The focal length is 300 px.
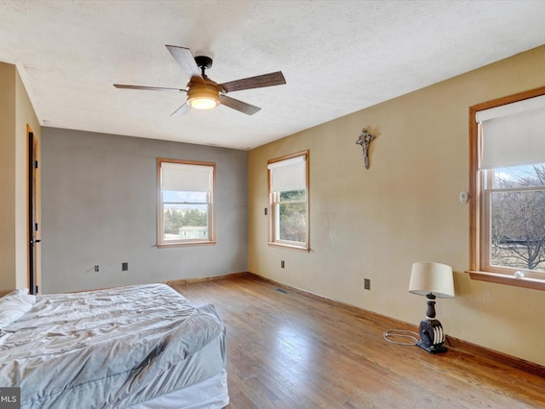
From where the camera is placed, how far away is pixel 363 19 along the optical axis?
2.07m

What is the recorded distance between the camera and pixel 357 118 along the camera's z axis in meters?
3.99

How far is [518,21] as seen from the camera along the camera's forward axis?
2.13m

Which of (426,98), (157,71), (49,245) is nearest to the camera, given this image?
(157,71)

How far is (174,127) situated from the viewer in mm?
4517

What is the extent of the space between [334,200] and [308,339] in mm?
1967

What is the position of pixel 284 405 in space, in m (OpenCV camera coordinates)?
(0.08, 1.38, 2.05)

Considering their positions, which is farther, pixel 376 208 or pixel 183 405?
pixel 376 208

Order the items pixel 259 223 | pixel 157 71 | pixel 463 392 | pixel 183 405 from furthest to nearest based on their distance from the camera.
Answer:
1. pixel 259 223
2. pixel 157 71
3. pixel 463 392
4. pixel 183 405

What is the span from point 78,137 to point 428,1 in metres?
4.91

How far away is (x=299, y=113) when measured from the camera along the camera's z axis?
403 cm

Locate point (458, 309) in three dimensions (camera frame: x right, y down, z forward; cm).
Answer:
(179, 102, 296)

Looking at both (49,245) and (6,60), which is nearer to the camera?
(6,60)

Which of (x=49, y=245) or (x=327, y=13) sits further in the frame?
(x=49, y=245)

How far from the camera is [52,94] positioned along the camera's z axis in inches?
126

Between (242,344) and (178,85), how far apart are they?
8.97ft

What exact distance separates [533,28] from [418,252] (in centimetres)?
210

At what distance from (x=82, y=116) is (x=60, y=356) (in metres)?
3.46

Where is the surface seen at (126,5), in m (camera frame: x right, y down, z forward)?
(-0.92, -1.25, 1.84)

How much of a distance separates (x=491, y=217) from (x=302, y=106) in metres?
2.31

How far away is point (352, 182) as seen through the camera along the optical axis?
4058mm

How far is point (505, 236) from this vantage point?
2.77 m

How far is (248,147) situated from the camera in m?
6.04
